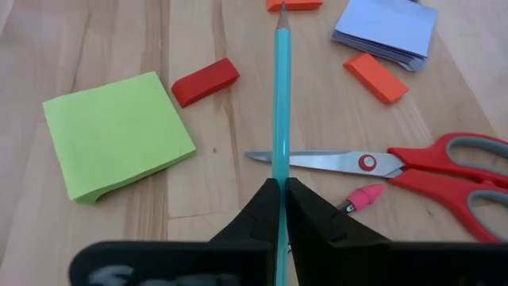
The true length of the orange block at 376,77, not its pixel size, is 0.048 metres.
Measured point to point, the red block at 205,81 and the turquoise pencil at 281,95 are 0.100 metres apart.
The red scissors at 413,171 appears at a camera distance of 0.164 metres.
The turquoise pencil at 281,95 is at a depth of 0.108 metres.
